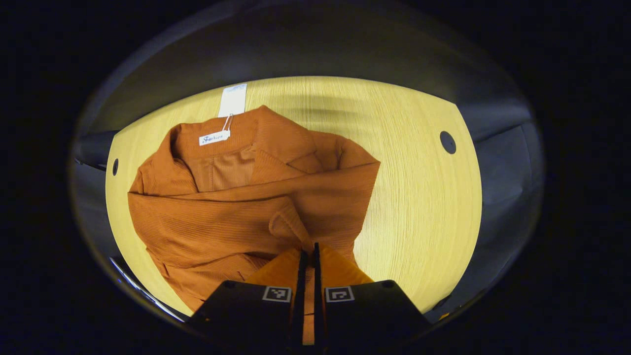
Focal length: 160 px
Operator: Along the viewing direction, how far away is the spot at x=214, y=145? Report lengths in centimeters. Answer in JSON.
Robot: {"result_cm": 18.3}
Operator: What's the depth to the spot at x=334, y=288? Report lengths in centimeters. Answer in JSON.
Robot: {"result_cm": 6.5}
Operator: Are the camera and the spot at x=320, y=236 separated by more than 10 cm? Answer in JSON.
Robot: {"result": true}
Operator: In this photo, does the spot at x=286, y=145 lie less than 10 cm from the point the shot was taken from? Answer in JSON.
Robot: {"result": false}
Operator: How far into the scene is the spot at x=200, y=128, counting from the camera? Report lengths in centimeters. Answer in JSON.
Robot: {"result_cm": 18.1}
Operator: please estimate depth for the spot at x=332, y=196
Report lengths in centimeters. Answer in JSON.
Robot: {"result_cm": 17.0}
